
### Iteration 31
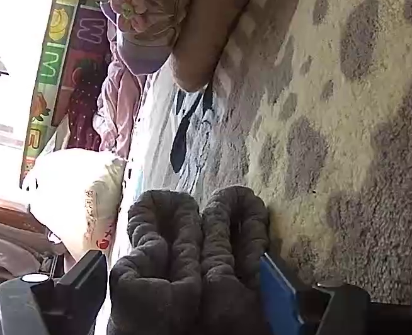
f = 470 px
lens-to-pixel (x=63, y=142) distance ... 169.5 centimeters

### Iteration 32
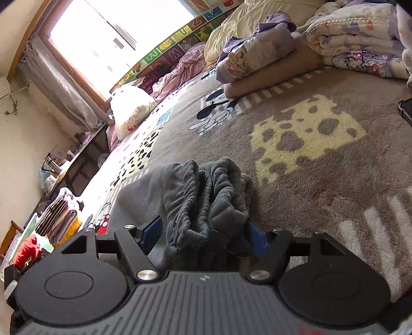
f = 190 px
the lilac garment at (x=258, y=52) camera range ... 31.0 centimeters
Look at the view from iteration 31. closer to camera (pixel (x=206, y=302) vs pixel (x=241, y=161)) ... Pixel (x=206, y=302)
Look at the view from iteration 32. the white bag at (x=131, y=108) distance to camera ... 120.0 centimeters
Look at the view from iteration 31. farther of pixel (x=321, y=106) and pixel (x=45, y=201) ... Pixel (x=45, y=201)
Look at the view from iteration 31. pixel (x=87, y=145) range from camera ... 156.1 centimeters
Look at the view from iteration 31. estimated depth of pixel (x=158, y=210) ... 15.8 centimeters
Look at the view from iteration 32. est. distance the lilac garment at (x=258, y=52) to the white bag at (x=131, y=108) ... 109.4 centimeters
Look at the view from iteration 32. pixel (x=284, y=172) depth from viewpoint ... 19.1 centimeters
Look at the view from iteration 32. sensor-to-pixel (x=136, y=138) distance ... 93.6 centimeters
